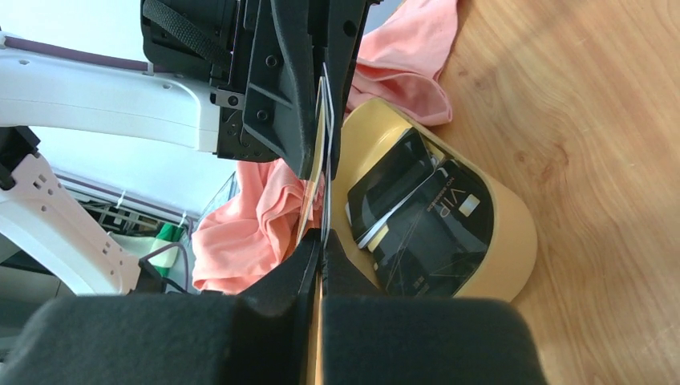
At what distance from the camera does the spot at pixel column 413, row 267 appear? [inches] 8.0
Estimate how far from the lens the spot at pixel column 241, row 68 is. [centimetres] 20.2
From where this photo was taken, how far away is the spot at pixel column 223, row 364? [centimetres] 3.2
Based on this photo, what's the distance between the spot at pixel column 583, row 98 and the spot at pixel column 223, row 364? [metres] 0.211
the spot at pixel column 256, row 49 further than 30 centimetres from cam Nope
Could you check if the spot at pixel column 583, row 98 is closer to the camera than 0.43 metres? Yep
